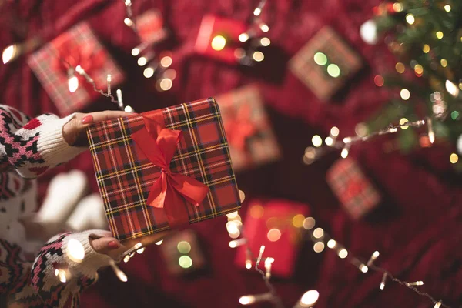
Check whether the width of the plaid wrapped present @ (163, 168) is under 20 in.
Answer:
yes
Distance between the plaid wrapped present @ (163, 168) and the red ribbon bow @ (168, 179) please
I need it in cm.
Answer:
approx 2.1 cm
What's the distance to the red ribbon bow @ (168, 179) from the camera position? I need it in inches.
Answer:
The camera is 42.5 in from the red ribbon bow @ (168, 179).
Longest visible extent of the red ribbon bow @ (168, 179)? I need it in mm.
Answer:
192 mm or so.
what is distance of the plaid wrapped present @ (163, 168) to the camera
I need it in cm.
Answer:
Its depth is about 107.8 cm.
